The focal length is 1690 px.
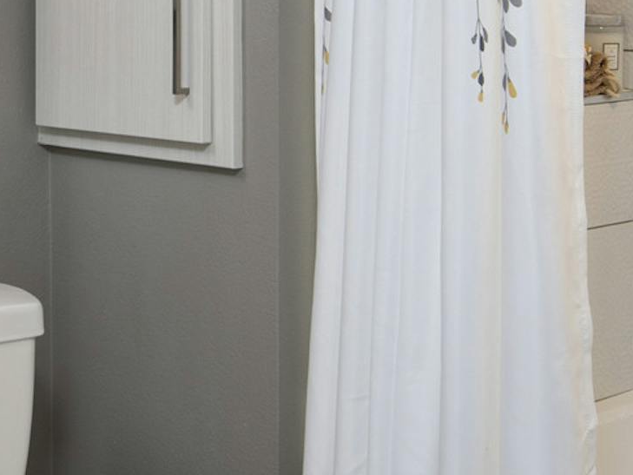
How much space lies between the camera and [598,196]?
106 inches

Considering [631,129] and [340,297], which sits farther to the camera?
[631,129]

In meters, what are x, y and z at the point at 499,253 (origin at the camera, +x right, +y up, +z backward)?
(0.21, -0.02, -2.04)

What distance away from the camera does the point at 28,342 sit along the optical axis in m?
2.22

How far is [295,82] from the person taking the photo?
225 centimetres

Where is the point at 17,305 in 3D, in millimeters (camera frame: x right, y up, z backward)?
(-397, -90, -2209)

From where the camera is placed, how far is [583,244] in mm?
2052

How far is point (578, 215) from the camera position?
2073 millimetres

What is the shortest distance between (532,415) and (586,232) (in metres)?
0.42

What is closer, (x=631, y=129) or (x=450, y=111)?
(x=450, y=111)

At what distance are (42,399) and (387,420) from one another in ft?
2.27

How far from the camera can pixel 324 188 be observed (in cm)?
216

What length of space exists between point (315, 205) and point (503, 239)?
315mm

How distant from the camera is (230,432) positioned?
7.69ft

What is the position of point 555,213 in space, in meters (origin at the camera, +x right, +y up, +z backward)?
(0.27, 0.03, -2.03)

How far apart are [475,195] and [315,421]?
0.36m

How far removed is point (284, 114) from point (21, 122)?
0.50 m

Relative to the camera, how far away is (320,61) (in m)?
2.18

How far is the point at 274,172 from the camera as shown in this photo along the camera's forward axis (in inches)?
88.1

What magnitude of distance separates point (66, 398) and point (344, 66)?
0.77 metres
